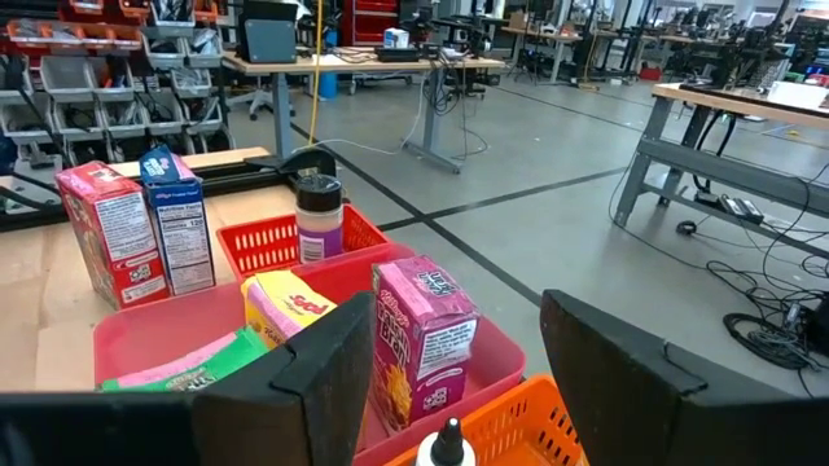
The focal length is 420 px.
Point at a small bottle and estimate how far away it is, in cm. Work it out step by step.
Pixel: (317, 187)
Edge pixels: (297, 218), (342, 218)
Span in the image = 342 - 297 = 45 px
Physical span ≈ 4.4 cm
Distance = focal length · physical span / span in the image = 420 · 4.4 / 45 = 41.1 cm
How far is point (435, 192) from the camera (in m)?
2.74
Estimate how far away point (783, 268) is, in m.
2.22
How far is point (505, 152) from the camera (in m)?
3.56
